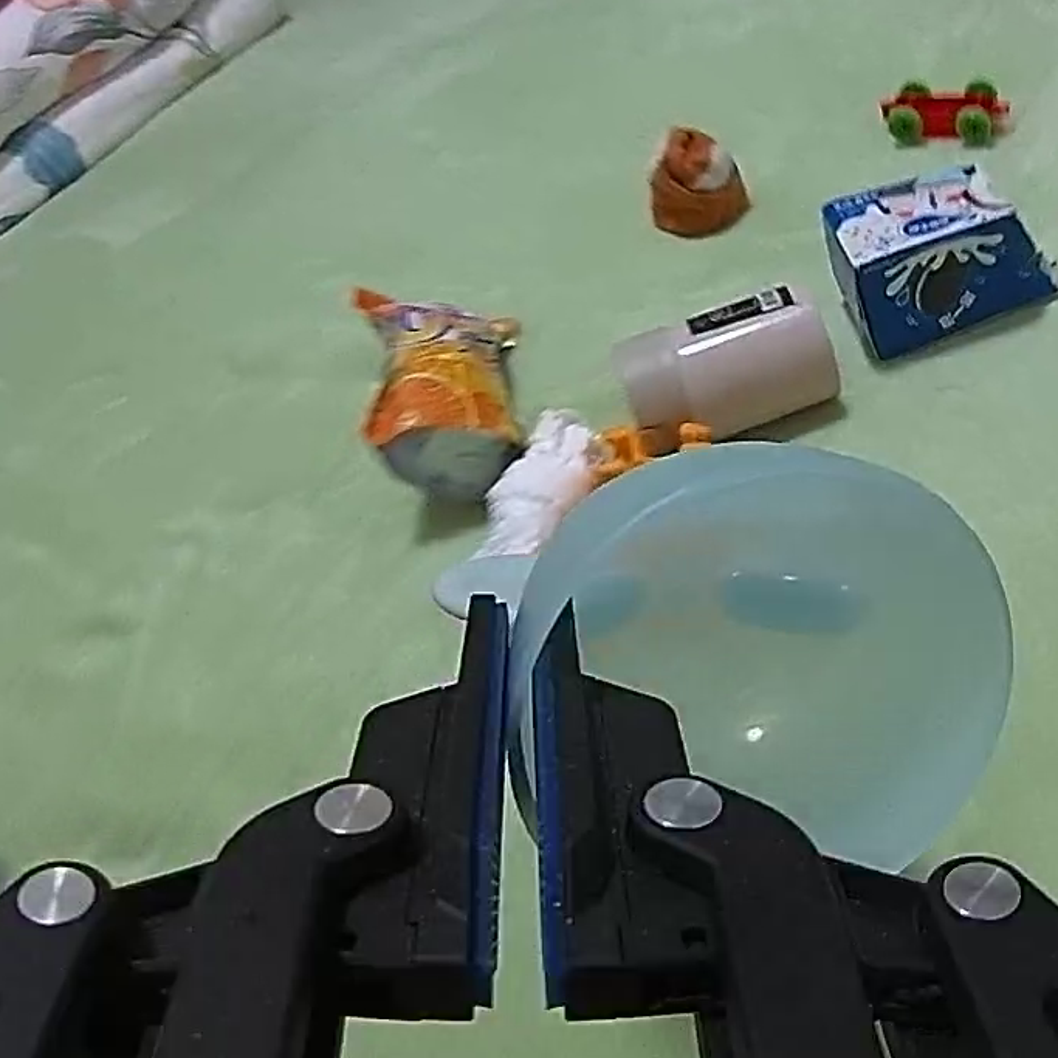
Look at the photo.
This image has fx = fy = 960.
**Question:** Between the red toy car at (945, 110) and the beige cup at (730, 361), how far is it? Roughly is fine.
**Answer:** around 10 in

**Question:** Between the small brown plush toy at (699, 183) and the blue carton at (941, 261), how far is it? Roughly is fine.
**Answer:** around 6 in

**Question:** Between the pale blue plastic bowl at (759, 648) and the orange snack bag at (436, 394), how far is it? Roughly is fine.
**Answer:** around 9 in

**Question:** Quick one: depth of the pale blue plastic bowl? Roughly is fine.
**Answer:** around 5 in

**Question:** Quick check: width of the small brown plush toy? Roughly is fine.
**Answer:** around 2 in

